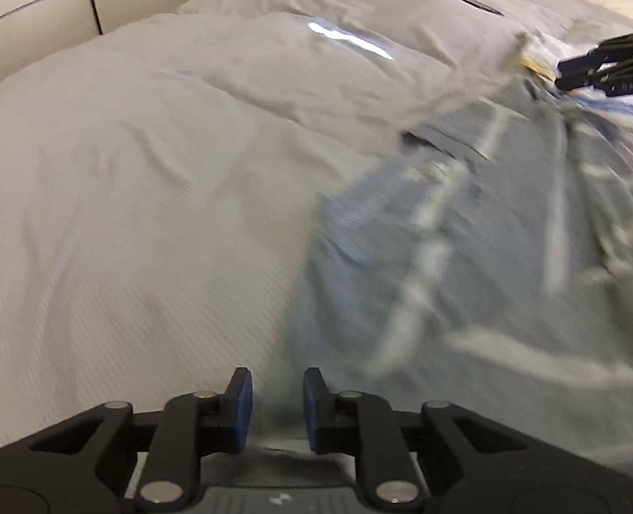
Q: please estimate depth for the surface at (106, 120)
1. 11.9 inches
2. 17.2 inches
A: 2. 17.2 inches
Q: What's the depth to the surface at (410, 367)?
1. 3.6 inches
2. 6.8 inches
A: 2. 6.8 inches
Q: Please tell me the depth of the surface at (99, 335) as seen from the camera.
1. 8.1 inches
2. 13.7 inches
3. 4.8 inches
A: 1. 8.1 inches
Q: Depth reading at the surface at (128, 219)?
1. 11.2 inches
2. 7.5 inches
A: 1. 11.2 inches
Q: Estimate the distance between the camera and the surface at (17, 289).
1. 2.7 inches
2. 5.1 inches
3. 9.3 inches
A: 3. 9.3 inches
